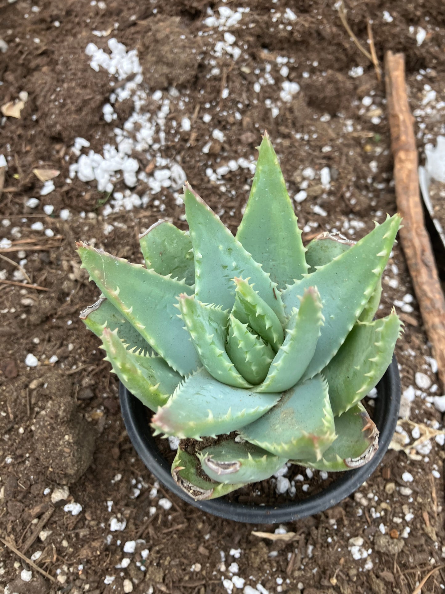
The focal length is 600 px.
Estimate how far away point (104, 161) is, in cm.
33.5
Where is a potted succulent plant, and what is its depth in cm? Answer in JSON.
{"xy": [250, 347], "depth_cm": 21.3}
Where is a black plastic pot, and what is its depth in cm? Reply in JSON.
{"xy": [281, 511], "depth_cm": 23.9}
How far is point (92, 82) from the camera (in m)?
0.336
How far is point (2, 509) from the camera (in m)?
0.269
